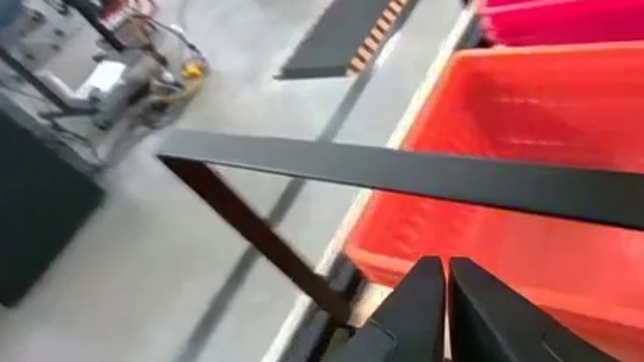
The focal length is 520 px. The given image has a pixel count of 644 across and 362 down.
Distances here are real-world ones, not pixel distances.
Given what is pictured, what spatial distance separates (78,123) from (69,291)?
4.197 feet

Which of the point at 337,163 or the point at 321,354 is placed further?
the point at 321,354

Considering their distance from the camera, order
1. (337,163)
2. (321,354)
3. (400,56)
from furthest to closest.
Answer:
(400,56) > (321,354) > (337,163)

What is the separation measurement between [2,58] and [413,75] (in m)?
2.240

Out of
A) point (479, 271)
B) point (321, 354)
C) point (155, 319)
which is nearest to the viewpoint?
point (479, 271)

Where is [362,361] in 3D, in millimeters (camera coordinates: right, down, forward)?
(5, 22, 62)

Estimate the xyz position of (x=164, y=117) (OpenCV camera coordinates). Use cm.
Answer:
(-79.1, -32.7, 279.9)

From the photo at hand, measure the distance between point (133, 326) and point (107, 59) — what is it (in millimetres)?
2030

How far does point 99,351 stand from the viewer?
1865 millimetres

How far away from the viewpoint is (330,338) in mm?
294

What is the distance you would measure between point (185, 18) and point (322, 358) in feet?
11.882

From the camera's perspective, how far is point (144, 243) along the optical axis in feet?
7.065

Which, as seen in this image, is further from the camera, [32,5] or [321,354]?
[32,5]

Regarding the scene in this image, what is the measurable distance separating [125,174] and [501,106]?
2.584 m

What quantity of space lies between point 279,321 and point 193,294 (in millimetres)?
408

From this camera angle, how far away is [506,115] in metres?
0.235

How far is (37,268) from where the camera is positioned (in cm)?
232.3

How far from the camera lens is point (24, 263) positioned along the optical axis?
228.8cm

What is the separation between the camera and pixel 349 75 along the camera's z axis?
218.3 cm

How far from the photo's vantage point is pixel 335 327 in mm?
294

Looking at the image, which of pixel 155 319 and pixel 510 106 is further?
pixel 155 319

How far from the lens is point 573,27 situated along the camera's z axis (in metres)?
0.223

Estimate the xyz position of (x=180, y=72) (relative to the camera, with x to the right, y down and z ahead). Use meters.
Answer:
(-0.760, -0.596, 2.987)
